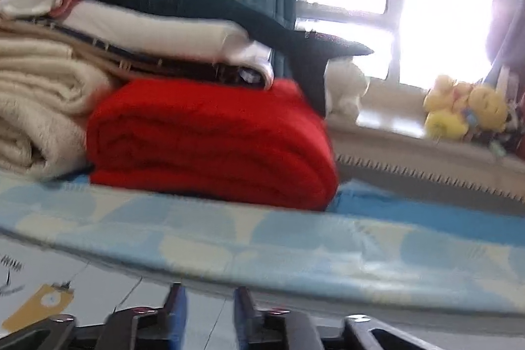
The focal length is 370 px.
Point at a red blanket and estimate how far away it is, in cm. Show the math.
Position in the image: (187, 137)
Opposite edges: (89, 123), (330, 148)
Size in the image = sqrt((330 - 89)**2 + (148 - 123)**2) = 242 px
Physical size ~ 55.3 cm
Distance from the camera = focal length * physical size / size in the image = 370 * 55.3 / 242 = 84.5 cm
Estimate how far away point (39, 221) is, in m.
0.695
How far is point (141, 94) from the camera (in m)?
0.797
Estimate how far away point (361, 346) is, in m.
0.074
